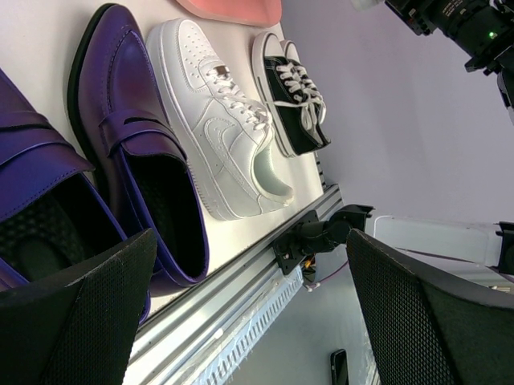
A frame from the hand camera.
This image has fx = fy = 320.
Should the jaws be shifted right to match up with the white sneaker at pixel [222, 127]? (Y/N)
N.
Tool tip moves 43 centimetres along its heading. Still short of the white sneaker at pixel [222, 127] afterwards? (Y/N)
N.
